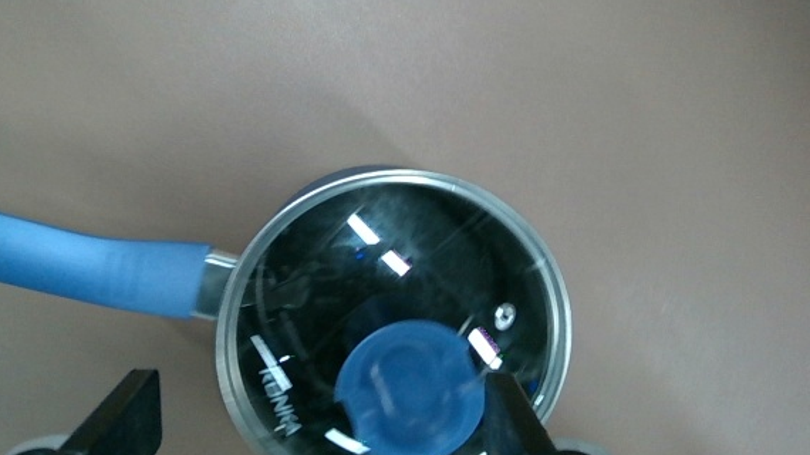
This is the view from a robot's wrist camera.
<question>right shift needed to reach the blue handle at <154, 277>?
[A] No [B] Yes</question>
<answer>[A]</answer>
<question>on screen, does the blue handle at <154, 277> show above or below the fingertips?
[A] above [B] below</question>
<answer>[A]</answer>
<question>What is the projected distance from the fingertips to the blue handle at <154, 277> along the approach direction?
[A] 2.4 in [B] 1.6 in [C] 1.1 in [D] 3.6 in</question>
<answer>[D]</answer>
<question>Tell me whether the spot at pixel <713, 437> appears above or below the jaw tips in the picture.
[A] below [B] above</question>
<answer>[A]</answer>
